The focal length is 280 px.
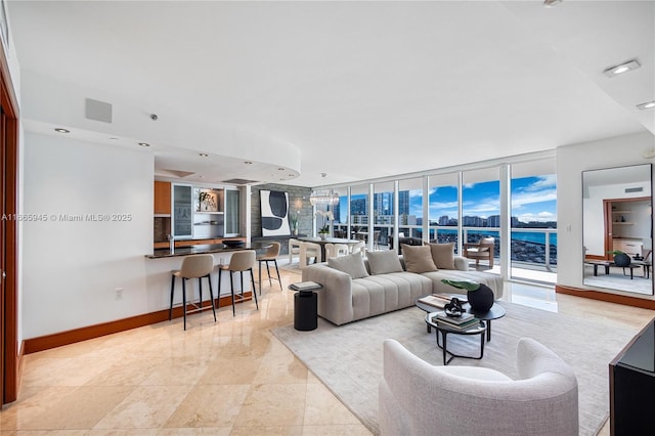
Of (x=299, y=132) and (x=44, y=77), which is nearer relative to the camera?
(x=44, y=77)

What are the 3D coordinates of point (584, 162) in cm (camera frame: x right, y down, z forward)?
(444, -96, 476)

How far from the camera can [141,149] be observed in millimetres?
3480

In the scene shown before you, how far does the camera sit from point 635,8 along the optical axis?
1.36m

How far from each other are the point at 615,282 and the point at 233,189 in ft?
26.5

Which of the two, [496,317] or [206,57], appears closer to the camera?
[206,57]

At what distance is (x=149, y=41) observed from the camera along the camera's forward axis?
204cm

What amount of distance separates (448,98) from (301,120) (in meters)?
1.80

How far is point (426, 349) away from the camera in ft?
9.38

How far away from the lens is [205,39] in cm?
202

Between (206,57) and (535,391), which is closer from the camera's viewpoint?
(535,391)

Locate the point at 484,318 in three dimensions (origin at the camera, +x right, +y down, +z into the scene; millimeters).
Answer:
(1546, 992, 2719)

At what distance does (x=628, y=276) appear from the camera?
436 cm

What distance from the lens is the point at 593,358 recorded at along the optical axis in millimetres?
2654

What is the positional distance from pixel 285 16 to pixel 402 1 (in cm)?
74

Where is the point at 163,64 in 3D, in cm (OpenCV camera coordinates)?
(-141, -131, 237)

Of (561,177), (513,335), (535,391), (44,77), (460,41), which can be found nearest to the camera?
(535,391)

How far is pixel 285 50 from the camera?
2170 mm

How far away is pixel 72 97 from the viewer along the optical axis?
270 centimetres

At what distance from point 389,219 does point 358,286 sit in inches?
221

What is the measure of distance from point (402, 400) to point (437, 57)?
94.7 inches

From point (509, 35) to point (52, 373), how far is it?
4.65 m

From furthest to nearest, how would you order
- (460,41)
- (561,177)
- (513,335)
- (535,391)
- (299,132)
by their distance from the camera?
(561,177)
(299,132)
(513,335)
(460,41)
(535,391)
